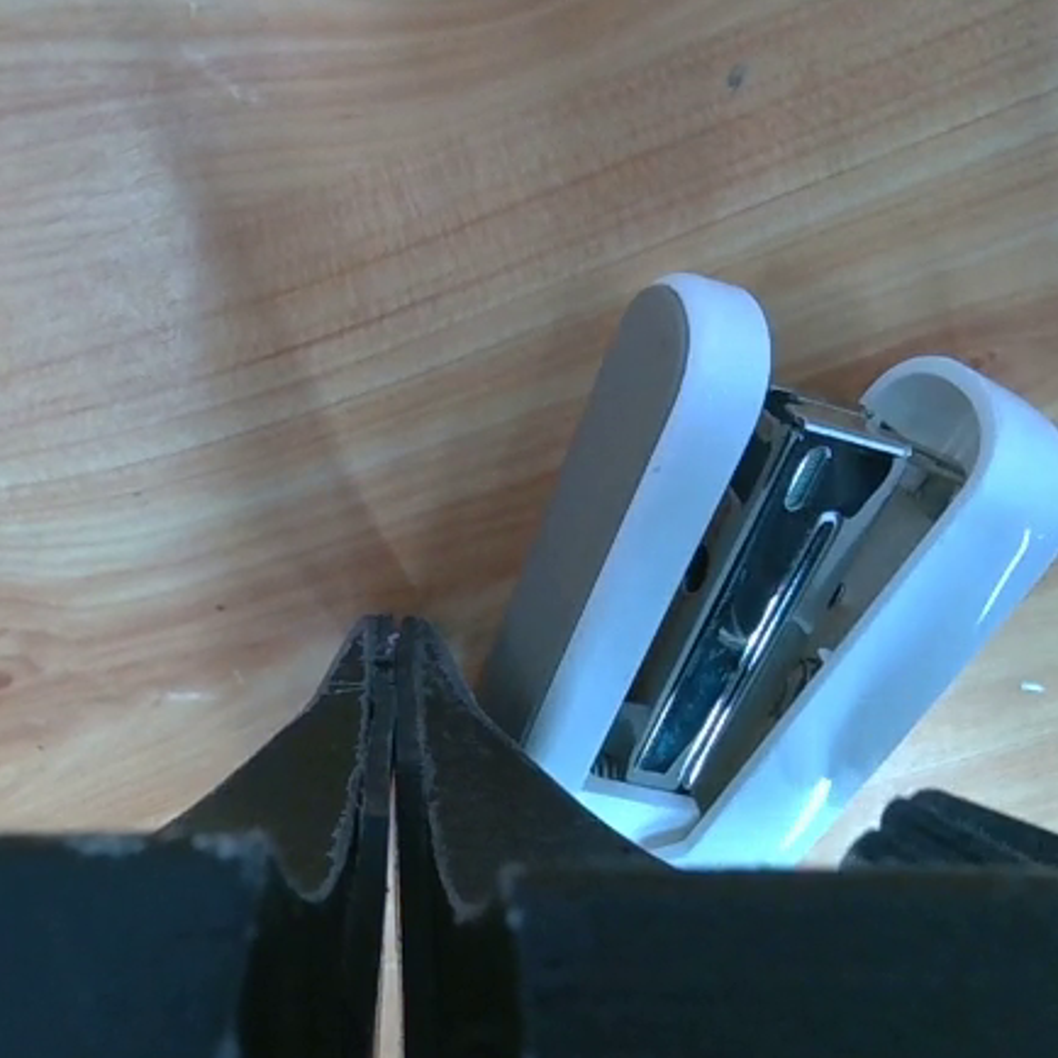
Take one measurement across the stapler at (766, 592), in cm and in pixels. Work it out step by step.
Real size ≈ 5.1 cm
Endpoints: (550, 506), (960, 670)
Size in the image = √((960 - 550)² + (670 - 506)²) = 442 px
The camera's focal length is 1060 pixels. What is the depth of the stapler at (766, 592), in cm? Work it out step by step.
Distance from the camera = focal length · real size / size in the image = 1060 · 5.1 / 442 = 12.2 cm
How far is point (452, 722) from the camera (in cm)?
10.4
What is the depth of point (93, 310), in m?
0.129
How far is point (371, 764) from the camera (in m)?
0.094
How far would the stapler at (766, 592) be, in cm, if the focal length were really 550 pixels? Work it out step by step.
Distance from the camera = focal length · real size / size in the image = 550 · 5.1 / 442 = 6.3 cm
